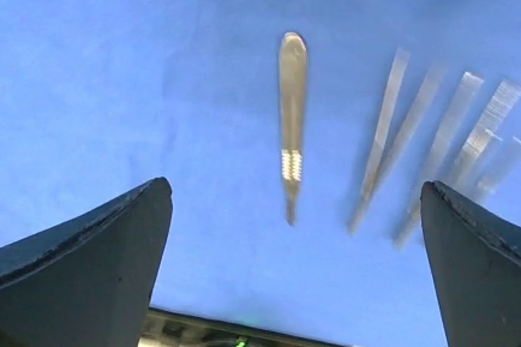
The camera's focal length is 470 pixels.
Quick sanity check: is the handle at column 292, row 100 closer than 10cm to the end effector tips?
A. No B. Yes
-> B
